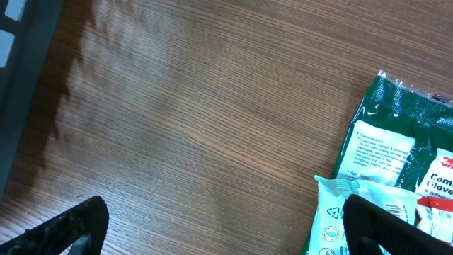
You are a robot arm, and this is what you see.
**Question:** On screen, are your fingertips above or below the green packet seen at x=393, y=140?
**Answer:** In the photo, the fingertips are below the green packet seen at x=393, y=140.

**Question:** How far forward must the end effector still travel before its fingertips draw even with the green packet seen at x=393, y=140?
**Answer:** I'd say 10.4 cm.

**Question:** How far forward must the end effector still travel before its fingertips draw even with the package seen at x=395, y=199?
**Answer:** I'd say 7.0 cm.

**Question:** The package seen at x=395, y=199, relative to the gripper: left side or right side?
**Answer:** Right!

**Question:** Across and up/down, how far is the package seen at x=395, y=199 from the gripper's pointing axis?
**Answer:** The sideways and vertical offset from the gripper's axis to the package seen at x=395, y=199 is 13.7 cm to the right and 6.1 cm down.

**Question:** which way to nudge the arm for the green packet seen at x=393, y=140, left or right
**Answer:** right

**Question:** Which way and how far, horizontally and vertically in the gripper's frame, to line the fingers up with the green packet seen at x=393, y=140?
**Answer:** Move the gripper 14.7 cm to the right and 2.6 cm down.

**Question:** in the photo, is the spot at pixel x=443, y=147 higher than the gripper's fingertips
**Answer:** Yes.

